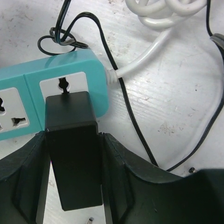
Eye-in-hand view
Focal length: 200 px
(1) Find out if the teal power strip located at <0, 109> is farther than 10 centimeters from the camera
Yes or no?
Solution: yes
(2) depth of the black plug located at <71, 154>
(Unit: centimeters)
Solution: Around 12.0 centimeters.
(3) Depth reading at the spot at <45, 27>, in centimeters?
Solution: It's about 20.1 centimeters away.
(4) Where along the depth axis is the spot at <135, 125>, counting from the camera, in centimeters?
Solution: Estimated at 18.3 centimeters.
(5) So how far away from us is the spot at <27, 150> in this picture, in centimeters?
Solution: The spot at <27, 150> sits about 9.9 centimeters away.
